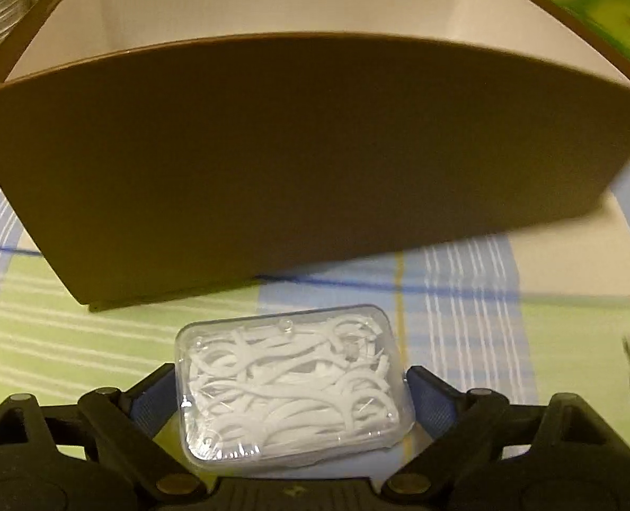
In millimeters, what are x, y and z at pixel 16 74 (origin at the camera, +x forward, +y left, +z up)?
(100, 105, 68)

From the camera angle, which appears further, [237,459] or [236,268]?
[236,268]

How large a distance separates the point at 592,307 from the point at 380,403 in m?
0.173

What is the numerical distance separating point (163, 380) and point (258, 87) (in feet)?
0.316

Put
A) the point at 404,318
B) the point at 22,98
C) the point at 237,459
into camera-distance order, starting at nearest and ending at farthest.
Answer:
the point at 22,98
the point at 237,459
the point at 404,318

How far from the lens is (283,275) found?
0.624 feet

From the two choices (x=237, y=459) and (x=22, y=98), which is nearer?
(x=22, y=98)

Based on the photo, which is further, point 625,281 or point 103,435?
point 625,281

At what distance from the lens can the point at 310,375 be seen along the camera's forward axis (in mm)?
128

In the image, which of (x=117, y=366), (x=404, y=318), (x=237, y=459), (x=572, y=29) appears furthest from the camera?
(x=572, y=29)

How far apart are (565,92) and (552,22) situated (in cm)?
17.1

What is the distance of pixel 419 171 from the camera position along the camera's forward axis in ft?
0.496

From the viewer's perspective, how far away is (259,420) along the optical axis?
0.118 m

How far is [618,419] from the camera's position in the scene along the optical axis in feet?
0.526

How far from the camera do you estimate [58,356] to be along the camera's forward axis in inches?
5.89

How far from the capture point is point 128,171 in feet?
0.361

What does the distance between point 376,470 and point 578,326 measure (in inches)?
5.86

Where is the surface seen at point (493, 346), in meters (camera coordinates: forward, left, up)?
(0.181, -0.090, -0.045)

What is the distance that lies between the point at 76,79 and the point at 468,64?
0.376ft

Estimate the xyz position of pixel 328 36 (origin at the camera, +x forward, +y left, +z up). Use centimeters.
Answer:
(9.3, -0.4, 5.8)

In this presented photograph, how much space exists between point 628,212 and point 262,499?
0.360 meters

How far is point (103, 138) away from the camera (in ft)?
0.318

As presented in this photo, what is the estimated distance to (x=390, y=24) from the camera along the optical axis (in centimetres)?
33.1
